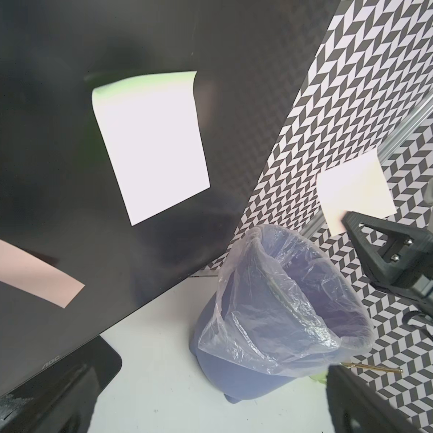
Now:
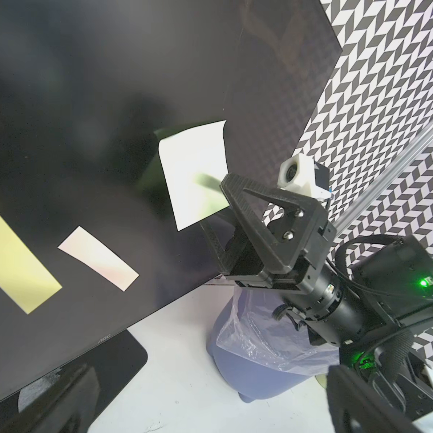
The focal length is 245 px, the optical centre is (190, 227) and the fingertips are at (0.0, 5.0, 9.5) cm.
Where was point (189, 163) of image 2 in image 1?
[144, 130]
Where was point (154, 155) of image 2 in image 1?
[88, 113]
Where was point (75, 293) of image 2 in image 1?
out of view
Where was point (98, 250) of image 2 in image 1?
[6, 253]
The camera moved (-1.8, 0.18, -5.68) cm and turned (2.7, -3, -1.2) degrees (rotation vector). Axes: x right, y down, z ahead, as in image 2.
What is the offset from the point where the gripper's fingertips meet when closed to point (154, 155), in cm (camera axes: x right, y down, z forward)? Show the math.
In image 1: (88, 113)
Lens distortion: small
With the camera's turn undone = (88, 113) rotated by (-2.7, 3, 1.2) degrees = (107, 127)
Shift in x = 107 - 154 = -47 px
Pixels from centre = 107 - 190 = -83 px
Depth = (focal length · move right - pixels from centre · move ahead) / shift = (245 · (-1.8) - (-83) · (-5.68)) / (-47) = (-441 - 471.44) / (-47) = -912.44 / (-47) = 19.4 cm
Right of the camera ≈ -2.8 cm
Down from the camera ≈ -5.4 cm
From the fingertips = (right, down, depth) - fingertips = (-2.8, -5.4, 19.4) - (0.0, 5.0, 9.5) = (-2.8, -10.4, 9.9) cm
If I closed now, would that point be between the fingertips? no
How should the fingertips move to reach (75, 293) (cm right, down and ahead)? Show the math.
In image 1: out of view, so can't triangulate
Depth by eye ≈ 20.2 cm
Right of the camera ≈ -9.6 cm
Down from the camera ≈ 5.1 cm
From the fingertips = (right, down, depth) - fingertips = (-9.6, 5.1, 20.2) - (0.0, 5.0, 9.5) = (-9.6, 0.1, 10.7) cm
If I closed now, would that point be between the fingertips? no
